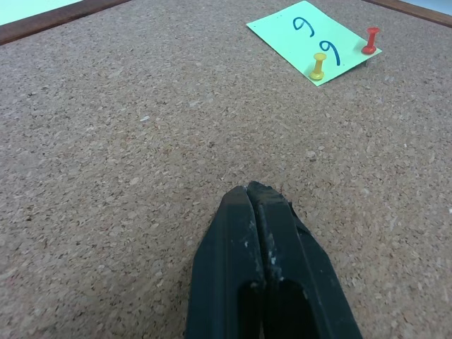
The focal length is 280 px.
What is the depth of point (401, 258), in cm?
9.4
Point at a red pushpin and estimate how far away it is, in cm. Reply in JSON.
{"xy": [371, 42], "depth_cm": 16.5}
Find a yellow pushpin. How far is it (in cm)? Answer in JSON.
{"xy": [318, 67], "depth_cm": 15.4}
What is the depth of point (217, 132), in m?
0.127
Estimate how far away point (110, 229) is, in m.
0.095
